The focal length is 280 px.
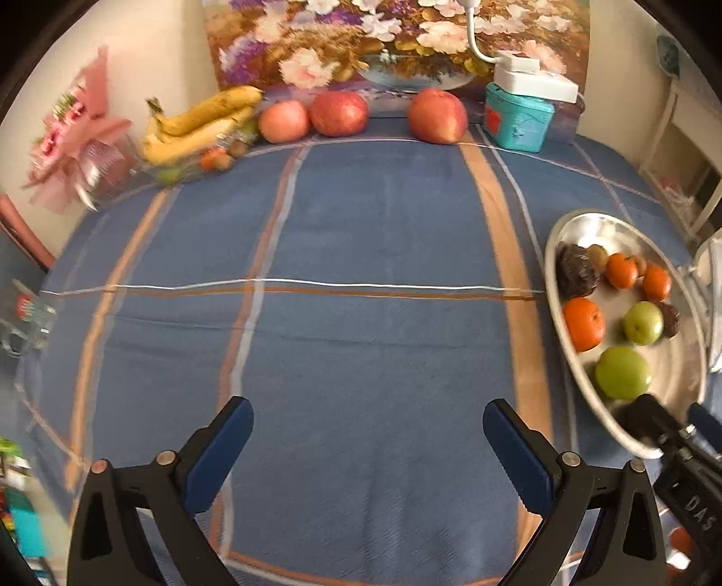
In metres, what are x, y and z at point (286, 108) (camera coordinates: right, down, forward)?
(-0.105, -0.277, 0.281)

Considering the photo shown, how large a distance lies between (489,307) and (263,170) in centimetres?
29.5

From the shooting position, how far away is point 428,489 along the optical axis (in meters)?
0.138

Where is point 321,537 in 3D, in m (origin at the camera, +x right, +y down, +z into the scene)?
(-0.027, 0.135, 0.127)

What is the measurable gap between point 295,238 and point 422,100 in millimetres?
228

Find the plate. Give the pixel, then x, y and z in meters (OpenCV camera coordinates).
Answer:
(553,270), at (0.134, -0.033, 0.163)

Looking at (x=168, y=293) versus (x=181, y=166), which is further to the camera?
(x=181, y=166)

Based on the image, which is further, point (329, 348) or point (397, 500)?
point (329, 348)

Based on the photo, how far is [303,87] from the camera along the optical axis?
0.301m

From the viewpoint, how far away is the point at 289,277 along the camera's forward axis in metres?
0.213

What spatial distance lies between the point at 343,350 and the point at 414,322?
2.06 inches

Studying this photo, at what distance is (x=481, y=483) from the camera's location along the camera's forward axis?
136 millimetres

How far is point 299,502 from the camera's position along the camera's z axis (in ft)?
0.455

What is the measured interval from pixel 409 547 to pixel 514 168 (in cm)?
37.2

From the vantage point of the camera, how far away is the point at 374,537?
126 mm

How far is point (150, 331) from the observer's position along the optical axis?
202 mm

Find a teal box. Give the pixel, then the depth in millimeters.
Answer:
[519,117], 239 millimeters

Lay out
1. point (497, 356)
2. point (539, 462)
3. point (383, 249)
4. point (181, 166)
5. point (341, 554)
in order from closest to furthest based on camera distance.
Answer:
point (539, 462), point (341, 554), point (497, 356), point (383, 249), point (181, 166)

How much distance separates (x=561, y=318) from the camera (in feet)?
0.481
